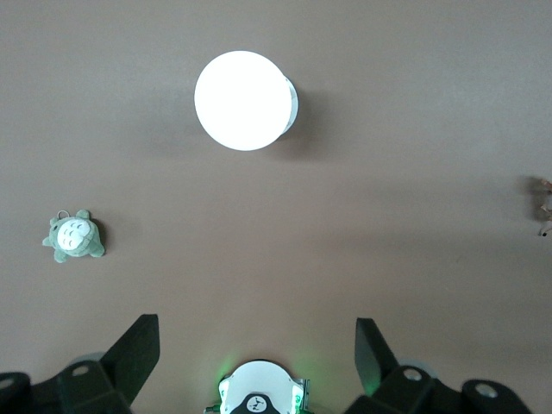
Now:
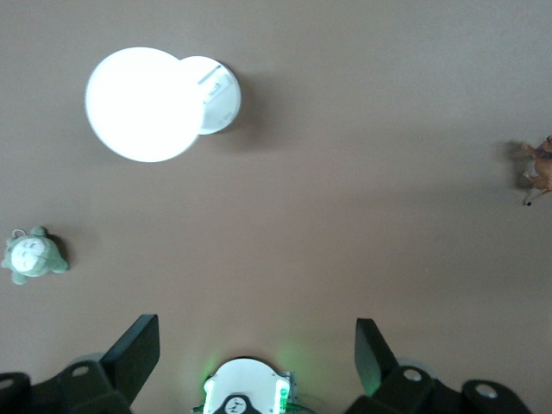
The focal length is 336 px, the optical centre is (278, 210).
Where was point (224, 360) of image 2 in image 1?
[242, 361]
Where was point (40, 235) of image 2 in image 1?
[85, 218]
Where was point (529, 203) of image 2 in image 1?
[544, 234]
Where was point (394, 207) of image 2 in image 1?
[423, 225]
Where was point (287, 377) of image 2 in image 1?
[301, 384]
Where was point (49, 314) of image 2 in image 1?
[75, 298]
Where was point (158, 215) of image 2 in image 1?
[202, 210]
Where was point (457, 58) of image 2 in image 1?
[491, 98]
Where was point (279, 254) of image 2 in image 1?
[311, 260]
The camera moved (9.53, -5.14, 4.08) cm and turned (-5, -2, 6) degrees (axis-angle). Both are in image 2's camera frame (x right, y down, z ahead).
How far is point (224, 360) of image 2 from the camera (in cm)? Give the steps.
In image 1: (242, 361)
Lens distortion: small
Without the rotation = (242, 361) rotated by (5, 2, -6) degrees = (269, 329)
Shift in x = 269 - 224 = 45 px
Pixels from centre = 269 - 278 = -9 px
Depth = (focal length × move right - pixels from centre × move ahead) / shift = (336 × 9.53 - (-9) × 4.08) / 45 = (3202.08 - (-36.72)) / 45 = 3238.8 / 45 = 72.0 cm
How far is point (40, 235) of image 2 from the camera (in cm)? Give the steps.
In image 1: (85, 218)
Lens distortion: small
Without the rotation = (85, 218) rotated by (5, 2, -6) degrees = (101, 208)
Shift in x = 101 - 40 = 61 px
Pixels from centre = 101 - 278 = -177 px
Depth = (focal length × move right - pixels from centre × move ahead) / shift = (336 × 9.53 - (-177) × 4.08) / 61 = (3202.08 - (-722.16)) / 61 = 3924.24 / 61 = 64.3 cm
